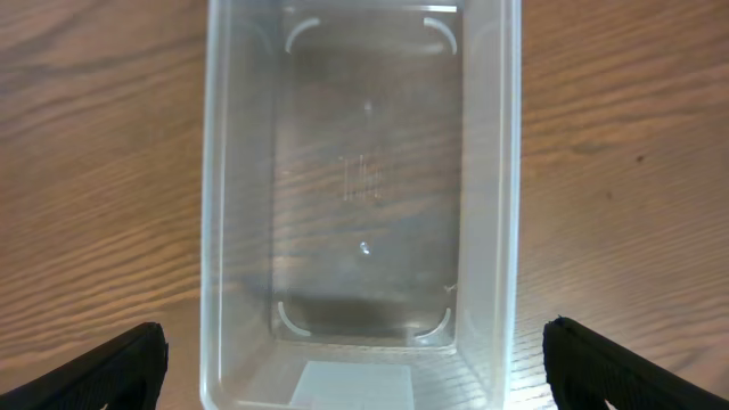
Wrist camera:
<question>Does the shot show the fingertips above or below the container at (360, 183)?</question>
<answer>below</answer>
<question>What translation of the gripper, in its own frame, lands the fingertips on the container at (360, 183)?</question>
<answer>0.5cm left; 5.1cm down; 22.3cm forward</answer>
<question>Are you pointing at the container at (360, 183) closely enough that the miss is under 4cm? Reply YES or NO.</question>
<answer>NO</answer>
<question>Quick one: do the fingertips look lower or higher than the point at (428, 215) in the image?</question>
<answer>lower</answer>
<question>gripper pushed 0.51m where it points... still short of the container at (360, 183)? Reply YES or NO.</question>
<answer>NO</answer>
